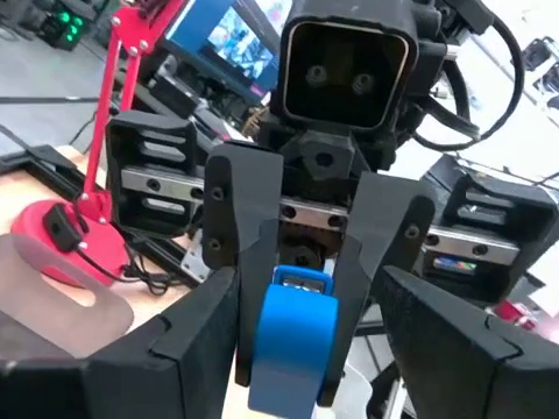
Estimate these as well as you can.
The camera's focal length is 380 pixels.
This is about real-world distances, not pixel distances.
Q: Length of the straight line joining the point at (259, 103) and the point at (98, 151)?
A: It comes to 100.2cm.
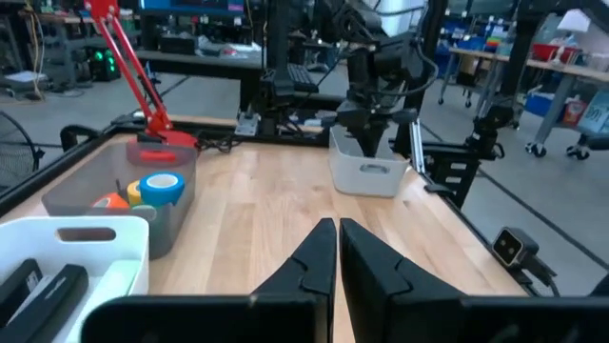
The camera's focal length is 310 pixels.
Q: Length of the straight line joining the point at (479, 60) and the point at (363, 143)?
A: It comes to 540.4cm.
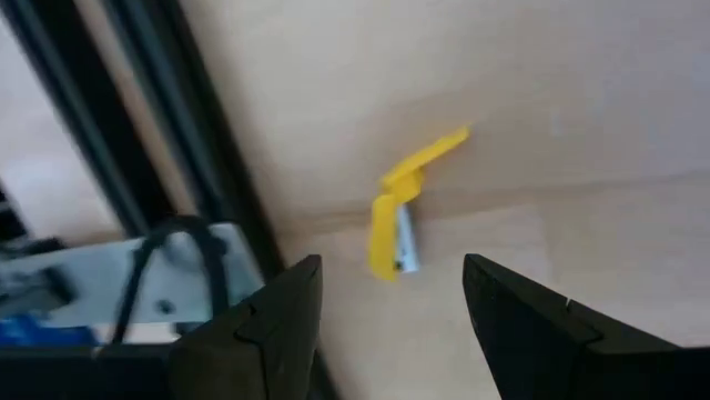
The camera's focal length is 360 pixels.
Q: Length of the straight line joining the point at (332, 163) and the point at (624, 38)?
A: It comes to 10.5cm.
